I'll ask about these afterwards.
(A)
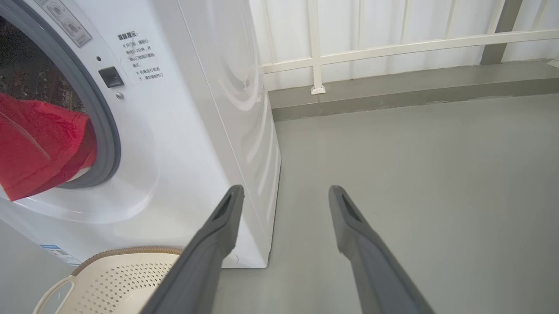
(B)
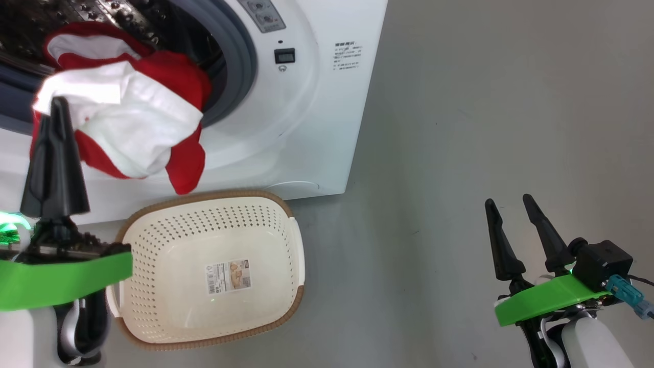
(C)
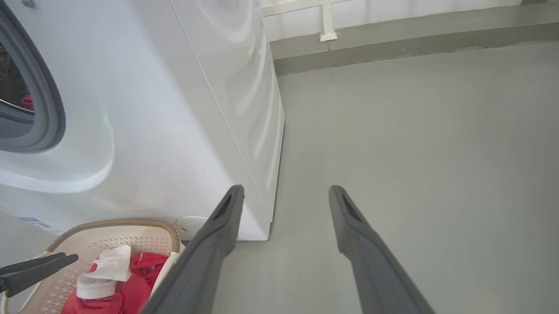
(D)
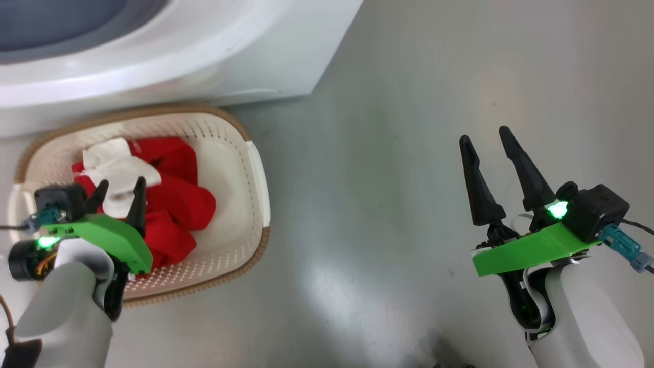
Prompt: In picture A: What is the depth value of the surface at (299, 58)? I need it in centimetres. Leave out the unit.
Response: 111.7

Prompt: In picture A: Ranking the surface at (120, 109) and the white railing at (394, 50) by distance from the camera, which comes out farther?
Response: white railing at (394, 50)

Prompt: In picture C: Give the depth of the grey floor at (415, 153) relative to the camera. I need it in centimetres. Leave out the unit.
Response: 54.6

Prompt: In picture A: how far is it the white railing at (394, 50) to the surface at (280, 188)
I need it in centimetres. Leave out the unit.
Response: 88.7

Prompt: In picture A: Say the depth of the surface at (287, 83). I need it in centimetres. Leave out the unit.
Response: 124.9

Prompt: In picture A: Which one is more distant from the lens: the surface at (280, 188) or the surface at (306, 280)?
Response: surface at (280, 188)

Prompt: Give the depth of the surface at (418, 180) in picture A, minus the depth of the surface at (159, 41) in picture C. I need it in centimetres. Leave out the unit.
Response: 49.5

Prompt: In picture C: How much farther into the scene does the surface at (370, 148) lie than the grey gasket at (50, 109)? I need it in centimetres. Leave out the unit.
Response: 34.5

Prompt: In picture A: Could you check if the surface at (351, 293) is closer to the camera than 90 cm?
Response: Yes

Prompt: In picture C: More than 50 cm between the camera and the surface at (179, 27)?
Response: No

